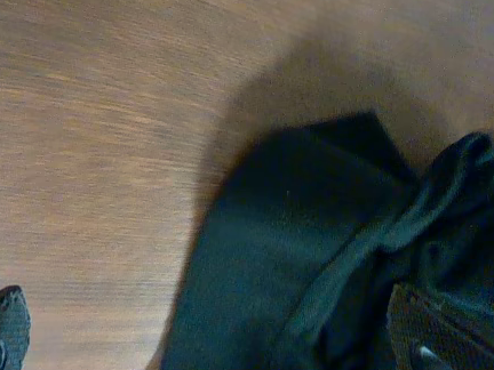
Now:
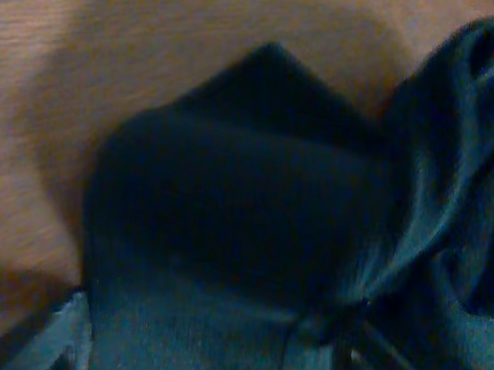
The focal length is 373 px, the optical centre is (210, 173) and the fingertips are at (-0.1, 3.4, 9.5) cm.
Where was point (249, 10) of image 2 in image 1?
[364, 84]
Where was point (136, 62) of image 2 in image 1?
[297, 94]
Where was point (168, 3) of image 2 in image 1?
[324, 68]
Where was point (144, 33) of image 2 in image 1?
[307, 80]
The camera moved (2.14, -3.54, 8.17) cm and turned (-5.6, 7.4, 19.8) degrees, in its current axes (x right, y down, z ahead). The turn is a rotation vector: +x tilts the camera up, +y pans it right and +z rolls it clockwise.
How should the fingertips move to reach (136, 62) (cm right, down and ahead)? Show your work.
Match in image 1: (297, 94)
Lens distortion: small
Corrected for the turn = (297, 94) rotated by (5.6, -7.4, -19.8) degrees = (212, 40)
Parallax in x = 212 - 136 = 76 px
Pixels from centre = 212 - 210 = 2 px
Depth = (focal length · move right - pixels from centre · move ahead) / parallax = (373 · 2.14 - 2 · 8.17) / 76 = (798.22 - 16.34) / 76 = 781.88 / 76 = 10.3 cm
Right of the camera = (x - centre x) · depth / focal length = (136 - 210) · 10.3 / 373 = -2.0 cm
Down from the camera = (y - centre y) · depth / focal length = (62 - 173) · 10.3 / 373 = -3.1 cm
From the fingertips = (right, down, depth) - fingertips = (-2.0, -3.1, 10.3) - (-0.1, 3.4, 9.5) = (-1.9, -6.5, 0.8) cm
Between the fingers? no
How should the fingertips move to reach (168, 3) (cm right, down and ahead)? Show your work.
Match in image 1: (324, 68)
Lens distortion: small
Corrected for the turn = (324, 68) rotated by (5.6, -7.4, -19.8) degrees = (229, 6)
Parallax in x = 229 - 168 = 61 px
Pixels from centre = 229 - 210 = 19 px
Depth = (focal length · move right - pixels from centre · move ahead) / parallax = (373 · 2.14 - 19 · 8.17) / 61 = (798.22 - 155.23) / 61 = 642.99 / 61 = 10.5 cm
Right of the camera = (x - centre x) · depth / focal length = (168 - 210) · 10.5 / 373 = -1.2 cm
Down from the camera = (y - centre y) · depth / focal length = (3 - 173) · 10.5 / 373 = -4.8 cm
From the fingertips = (right, down, depth) - fingertips = (-1.2, -4.8, 10.5) - (-0.1, 3.4, 9.5) = (-1.1, -8.2, 1.0) cm
Between the fingers? no
